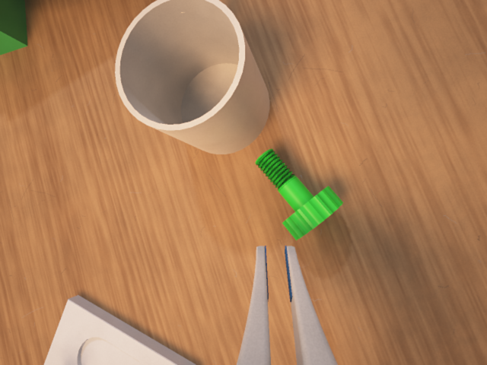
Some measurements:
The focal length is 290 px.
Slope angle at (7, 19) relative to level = 90°
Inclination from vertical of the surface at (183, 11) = 0°
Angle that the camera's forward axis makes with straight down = 14°
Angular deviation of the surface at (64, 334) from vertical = 90°
